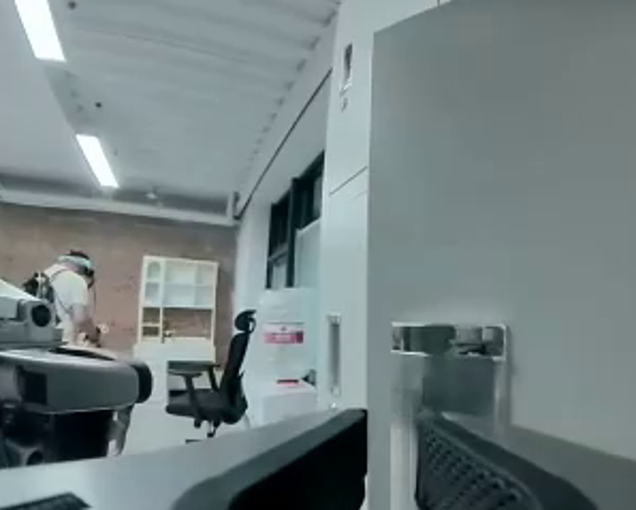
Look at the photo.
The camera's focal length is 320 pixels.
Relative to the camera, pixel [312, 139] sits at a depth of 262 cm.
Straight-line distance, pixel [156, 11] to pixel [370, 13]: 192 cm.
The 3D distance between pixel [312, 139] and pixel [186, 116] comes to 119 cm.
Pixel [208, 235] and pixel [210, 402] sit about 274 cm from each other.
Of pixel [210, 402] and pixel [370, 13], the one nearer the lens is pixel [370, 13].
